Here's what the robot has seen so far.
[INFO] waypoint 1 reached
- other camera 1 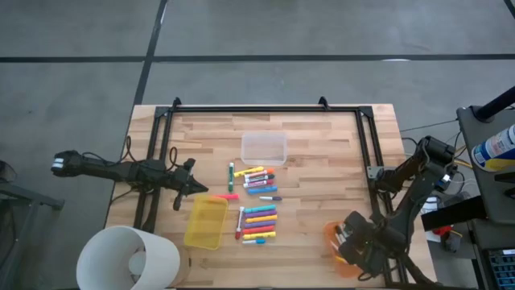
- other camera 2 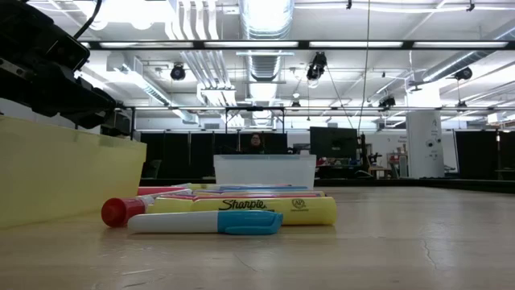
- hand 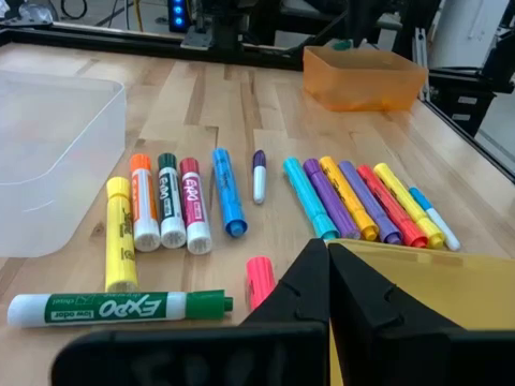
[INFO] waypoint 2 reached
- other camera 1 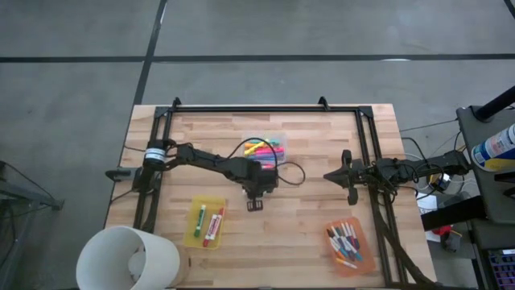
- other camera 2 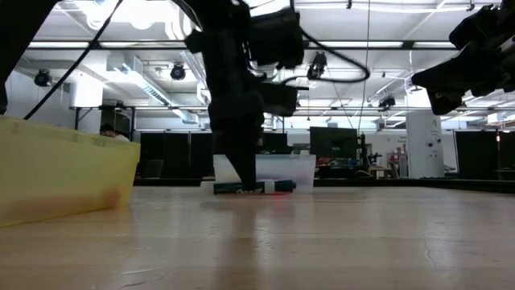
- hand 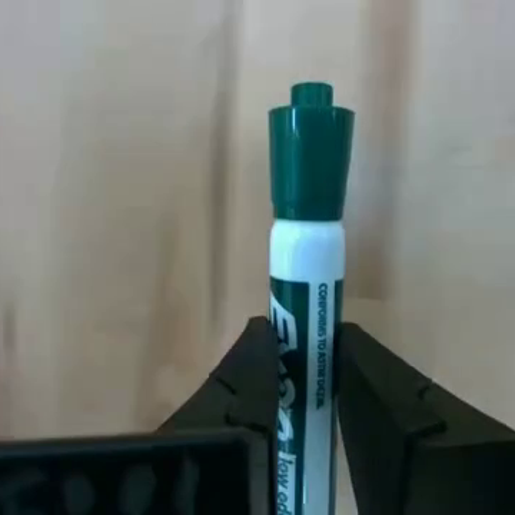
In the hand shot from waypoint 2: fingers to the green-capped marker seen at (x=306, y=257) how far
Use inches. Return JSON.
{"estimate_in": 1.1}

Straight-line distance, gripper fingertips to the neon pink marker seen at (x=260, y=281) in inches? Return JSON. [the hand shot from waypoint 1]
{"estimate_in": 5.4}

